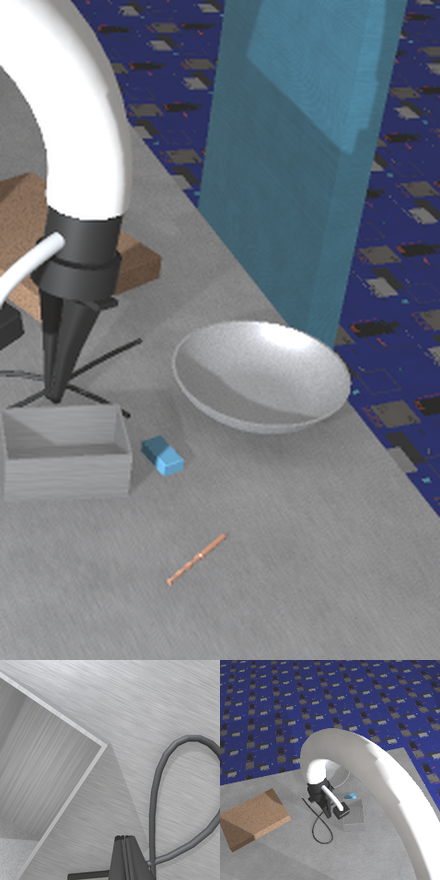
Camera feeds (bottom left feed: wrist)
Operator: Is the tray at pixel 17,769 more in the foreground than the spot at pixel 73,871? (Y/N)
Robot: Y
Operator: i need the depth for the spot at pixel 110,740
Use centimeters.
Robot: 11 cm
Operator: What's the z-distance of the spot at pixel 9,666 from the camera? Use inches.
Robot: 4 in
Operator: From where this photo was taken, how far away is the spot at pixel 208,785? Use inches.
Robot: 5 in
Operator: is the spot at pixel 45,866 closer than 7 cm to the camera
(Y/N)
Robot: N
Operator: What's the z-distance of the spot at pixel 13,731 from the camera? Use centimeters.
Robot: 11 cm
